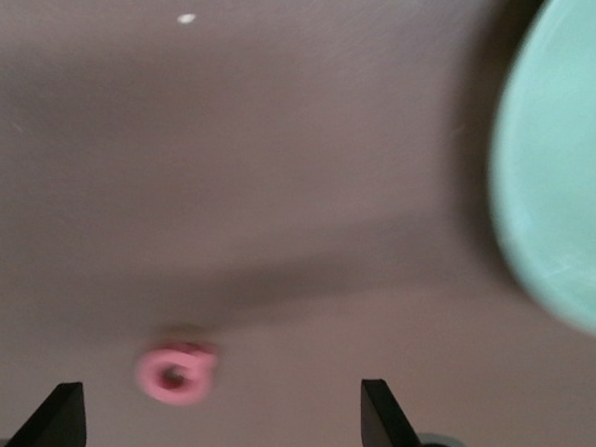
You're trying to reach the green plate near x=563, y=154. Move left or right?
Right, that's it.
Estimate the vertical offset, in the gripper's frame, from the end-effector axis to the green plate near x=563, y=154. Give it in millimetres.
You'd move 82 mm up.
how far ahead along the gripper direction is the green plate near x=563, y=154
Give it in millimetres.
That'd be 42 mm.
